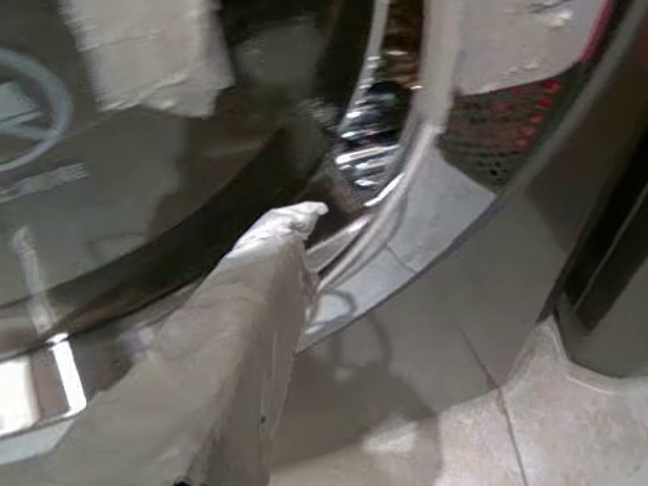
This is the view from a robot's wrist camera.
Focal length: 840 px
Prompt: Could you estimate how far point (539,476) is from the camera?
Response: About 71.4 cm

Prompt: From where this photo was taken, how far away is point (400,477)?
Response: About 72.5 cm

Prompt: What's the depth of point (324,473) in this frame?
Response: About 73.2 cm

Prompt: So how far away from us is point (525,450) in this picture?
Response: About 72.5 cm

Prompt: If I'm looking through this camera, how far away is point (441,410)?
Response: About 72.3 cm

